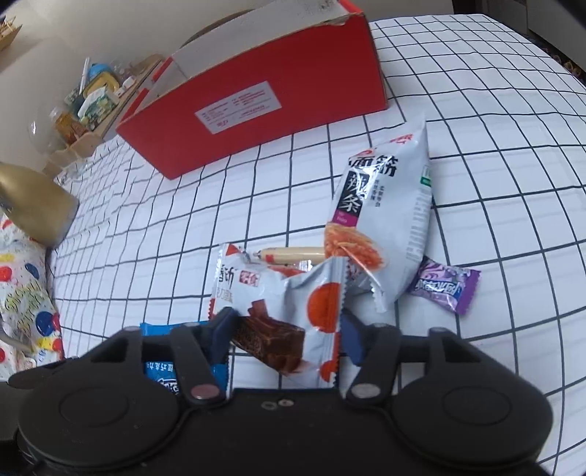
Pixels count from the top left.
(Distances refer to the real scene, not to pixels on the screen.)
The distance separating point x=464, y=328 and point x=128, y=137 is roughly 35.4 centimetres.
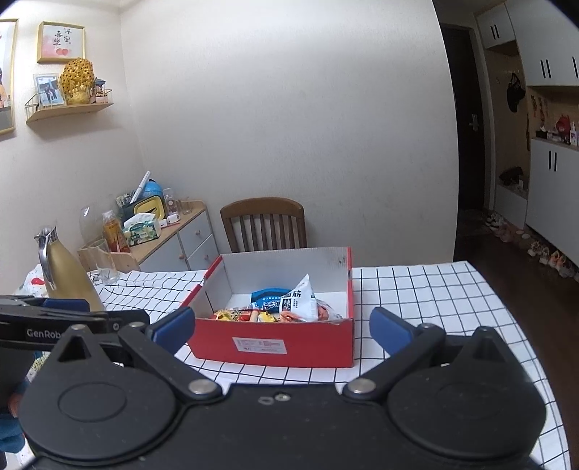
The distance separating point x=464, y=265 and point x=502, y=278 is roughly 150.9 centimetres.
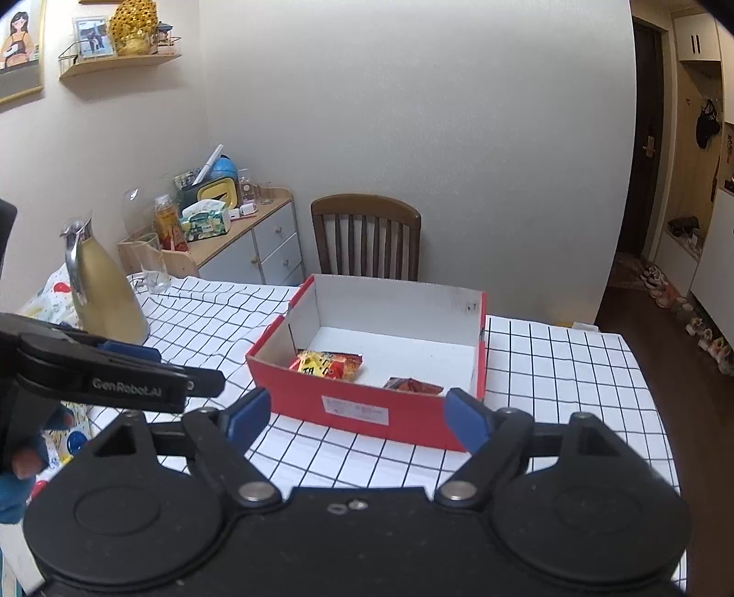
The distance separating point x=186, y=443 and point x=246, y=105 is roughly 137.6 centimetres.
